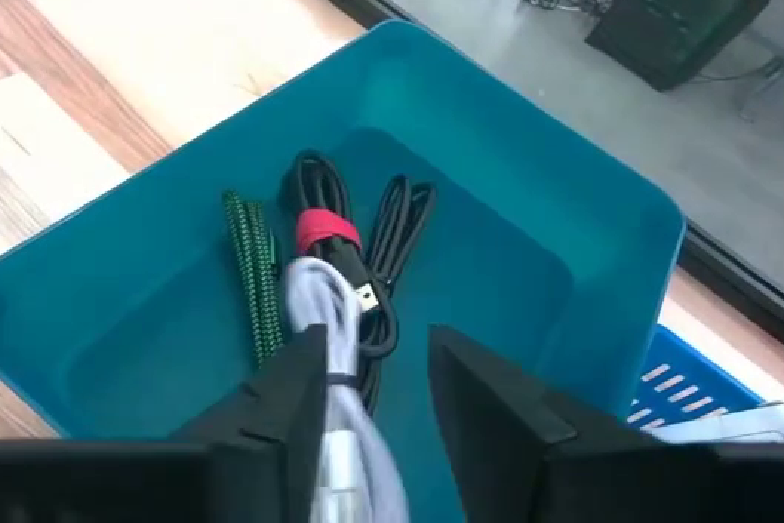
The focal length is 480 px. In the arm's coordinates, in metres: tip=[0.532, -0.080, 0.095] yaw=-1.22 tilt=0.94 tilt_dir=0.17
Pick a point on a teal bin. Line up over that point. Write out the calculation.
Teal bin: at (569, 225)
Spot straight below the gripper: (294, 438)
Offset right in the image ≈ 0.152 m
Offset up in the image ≈ 0.121 m
Image right, in the arm's axes = (cos(yaw), sin(yaw)) = (cos(-1.22), sin(-1.22)) = (0.344, -0.939)
Image up, in the arm's axes = (-sin(yaw), cos(yaw)) = (0.939, 0.344)
Move = offset right × image right + offset up × image up = 0.152 × (0.344, -0.939) + 0.121 × (0.939, 0.344) = (0.166, -0.101) m
Target = tip + move = (0.532, -0.080) + (0.166, -0.101) = (0.698, -0.181) m
Length of the move = √(0.166² + (-0.101)²) = 0.194 m
Lined up already (within 0.02 m)? 0.194 ≥ 0.02, so no
